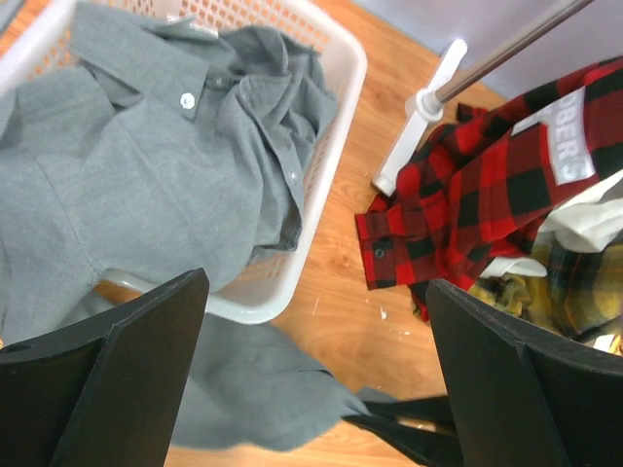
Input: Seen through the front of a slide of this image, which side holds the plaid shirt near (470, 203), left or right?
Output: right
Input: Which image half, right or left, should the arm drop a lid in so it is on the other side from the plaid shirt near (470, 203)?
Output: left
